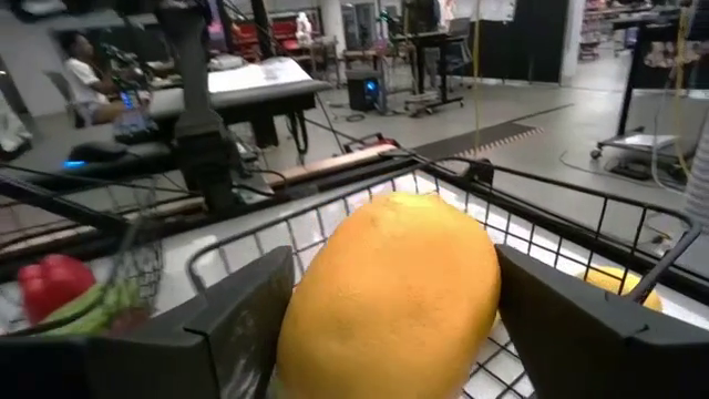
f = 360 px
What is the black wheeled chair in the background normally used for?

sitting on

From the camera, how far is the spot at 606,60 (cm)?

554.2

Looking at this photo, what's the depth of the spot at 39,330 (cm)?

24.4

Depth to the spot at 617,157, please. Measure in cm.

302.9

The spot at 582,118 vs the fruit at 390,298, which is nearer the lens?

fruit at 390,298

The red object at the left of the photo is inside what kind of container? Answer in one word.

basket

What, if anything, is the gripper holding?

The gripper is holding a rounded orange-yellow object that looks like a fruit.

